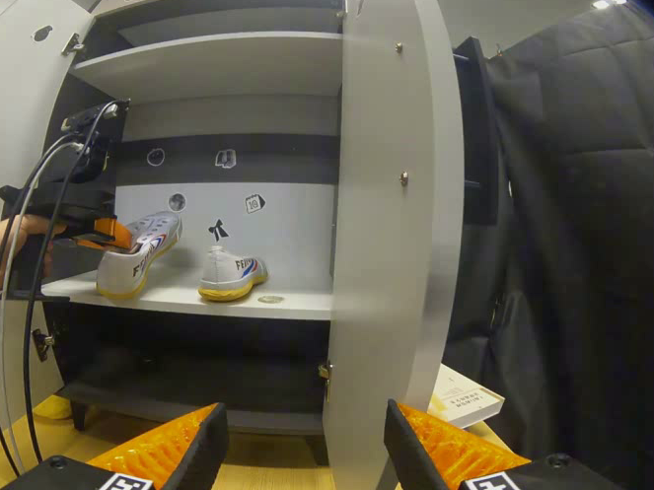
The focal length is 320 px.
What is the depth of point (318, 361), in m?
0.61
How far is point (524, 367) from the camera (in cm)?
77.9
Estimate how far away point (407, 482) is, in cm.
9.2
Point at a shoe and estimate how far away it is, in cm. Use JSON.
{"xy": [233, 272], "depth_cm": 40.0}
